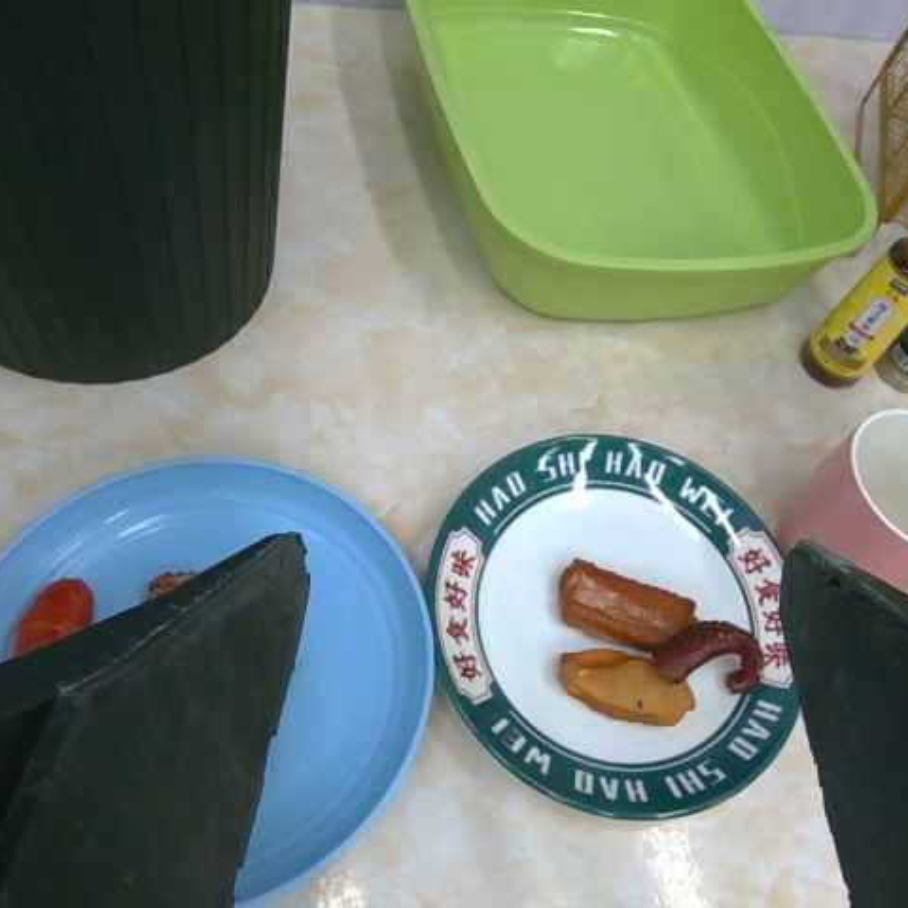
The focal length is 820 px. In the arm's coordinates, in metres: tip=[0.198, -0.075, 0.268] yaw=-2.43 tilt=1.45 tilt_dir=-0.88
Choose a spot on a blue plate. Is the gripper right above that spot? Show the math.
Blue plate: at (173, 515)
Spot straight below the gripper: (408, 807)
Gap right in the image ≈ -0.125 m
Gap up in the image ≈ 0.122 m
Image right, in the arm's axes = (cos(yaw), sin(yaw)) = (cos(-2.43), sin(-2.43)) = (-0.757, -0.653)
Image up, in the arm's axes = (-sin(yaw), cos(yaw)) = (0.653, -0.757)
Move = gap right × image right + gap up × image up = -0.125 × (-0.757, -0.653) + 0.122 × (0.653, -0.757) = (0.174, -0.011) m
Target = tip + move = (0.198, -0.075) + (0.174, -0.011) = (0.372, -0.086) m
Distance to move = √(0.174² + (-0.011)²) = 0.174 m
Lined up (within 0.02 m)? 0.174 ≥ 0.02, so no
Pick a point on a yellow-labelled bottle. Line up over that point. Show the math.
Yellow-labelled bottle: at (903, 279)
Spot straight below the gripper: (408, 807)
Gap right in the image ≈ 0.254 m
Gap up in the image ≈ 0.282 m
Image right, in the arm's axes = (cos(yaw), sin(yaw)) = (cos(-2.43), sin(-2.43)) = (-0.757, -0.653)
Image up, in the arm's axes = (-sin(yaw), cos(yaw)) = (0.653, -0.757)
Move = gap right × image right + gap up × image up = 0.254 × (-0.757, -0.653) + 0.282 × (0.653, -0.757) = (-0.008, -0.379) m
Target = tip + move = (0.198, -0.075) + (-0.008, -0.379) = (0.190, -0.454) m
Distance to move = √((-0.008)² + (-0.379)²) = 0.379 m
Lined up to begin with (within 0.02 m)? 0.379 ≥ 0.02, so no
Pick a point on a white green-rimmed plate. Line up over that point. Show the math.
White green-rimmed plate: at (602, 500)
Spot straight below the gripper: (408, 807)
Gap right in the image ≈ 0.092 m
Gap up in the image ≈ 0.162 m
Image right, in the arm's axes = (cos(yaw), sin(yaw)) = (cos(-2.43), sin(-2.43)) = (-0.757, -0.653)
Image up, in the arm's axes = (-sin(yaw), cos(yaw)) = (0.653, -0.757)
Move = gap right × image right + gap up × image up = 0.092 × (-0.757, -0.653) + 0.162 × (0.653, -0.757) = (0.036, -0.183) m
Target = tip + move = (0.198, -0.075) + (0.036, -0.183) = (0.234, -0.258) m
Distance to move = √(0.036² + (-0.183)²) = 0.187 m
Lined up to begin with (within 0.02 m)? 0.187 ≥ 0.02, so no
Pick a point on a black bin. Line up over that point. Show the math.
Black bin: at (46, 137)
Spot straight below the gripper: (408, 807)
Gap right in the image ≈ -0.163 m
Gap up in the image ≈ 0.188 m
Image right, in the arm's axes = (cos(yaw), sin(yaw)) = (cos(-2.43), sin(-2.43)) = (-0.757, -0.653)
Image up, in the arm's axes = (-sin(yaw), cos(yaw)) = (0.653, -0.757)
Move = gap right × image right + gap up × image up = -0.163 × (-0.757, -0.653) + 0.188 × (0.653, -0.757) = (0.246, -0.036) m
Target = tip + move = (0.198, -0.075) + (0.246, -0.036) = (0.444, -0.111) m
Distance to move = √(0.246² + (-0.036)²) = 0.249 m
Lined up to begin with (within 0.02 m)? 0.249 ≥ 0.02, so no
